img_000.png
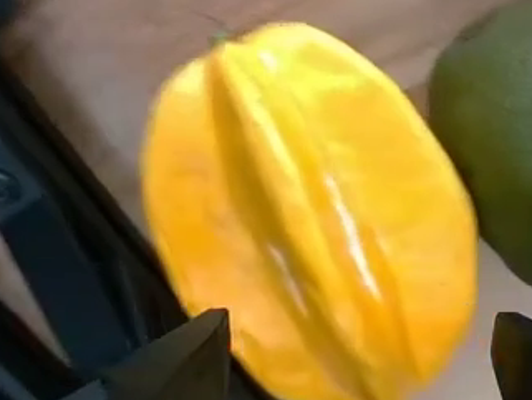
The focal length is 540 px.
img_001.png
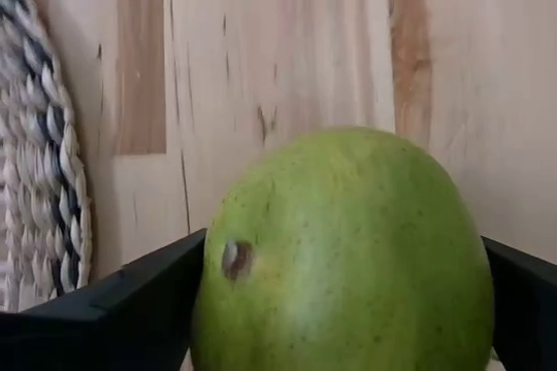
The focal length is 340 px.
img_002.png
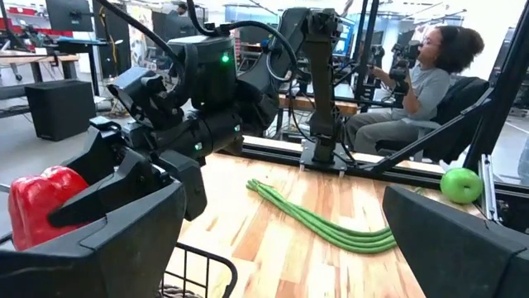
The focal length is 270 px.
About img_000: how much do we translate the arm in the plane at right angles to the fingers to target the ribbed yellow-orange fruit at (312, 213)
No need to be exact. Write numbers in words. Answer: One centimetre left and two centimetres up
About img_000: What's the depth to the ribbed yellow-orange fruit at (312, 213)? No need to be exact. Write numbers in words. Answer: Twelve centimetres
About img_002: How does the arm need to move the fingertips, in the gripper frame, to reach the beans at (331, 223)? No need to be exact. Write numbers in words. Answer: Eleven centimetres right, twenty-four centimetres down and thirty-two centimetres forward
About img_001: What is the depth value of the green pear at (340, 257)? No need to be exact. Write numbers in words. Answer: Six centimetres
